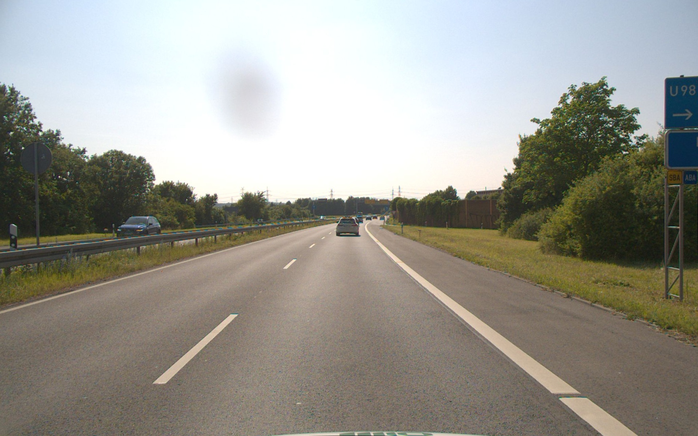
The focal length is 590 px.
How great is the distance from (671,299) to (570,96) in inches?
959

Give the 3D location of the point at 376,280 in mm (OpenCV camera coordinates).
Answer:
(550, 1579, 14709)

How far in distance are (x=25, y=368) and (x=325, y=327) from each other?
148 inches

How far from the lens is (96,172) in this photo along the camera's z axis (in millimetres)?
62026

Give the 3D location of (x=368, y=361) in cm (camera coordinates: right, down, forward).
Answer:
(15, 154, 646)

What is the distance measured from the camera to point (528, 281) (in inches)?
566

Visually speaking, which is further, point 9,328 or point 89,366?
point 9,328

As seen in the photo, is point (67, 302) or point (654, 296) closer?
point (67, 302)

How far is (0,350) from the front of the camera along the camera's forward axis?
6981 mm

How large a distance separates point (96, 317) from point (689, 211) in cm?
1988

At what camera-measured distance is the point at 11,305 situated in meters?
10.5

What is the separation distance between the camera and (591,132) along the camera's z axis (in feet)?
107

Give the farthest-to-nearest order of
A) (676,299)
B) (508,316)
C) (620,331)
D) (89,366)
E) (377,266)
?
(377,266) → (676,299) → (508,316) → (620,331) → (89,366)

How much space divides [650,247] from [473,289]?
37.7 ft

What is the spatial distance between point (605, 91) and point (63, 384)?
3310 centimetres

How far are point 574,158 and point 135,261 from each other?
24.5 meters

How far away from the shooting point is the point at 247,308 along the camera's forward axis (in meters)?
10.0

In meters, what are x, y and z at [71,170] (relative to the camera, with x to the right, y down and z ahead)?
(-28.46, -4.15, 58.90)

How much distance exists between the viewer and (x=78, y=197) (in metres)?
63.0

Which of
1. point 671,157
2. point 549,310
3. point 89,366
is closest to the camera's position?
point 89,366

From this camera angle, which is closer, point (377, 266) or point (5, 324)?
point (5, 324)

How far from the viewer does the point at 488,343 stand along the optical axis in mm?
7326

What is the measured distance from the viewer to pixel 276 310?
9.82 meters
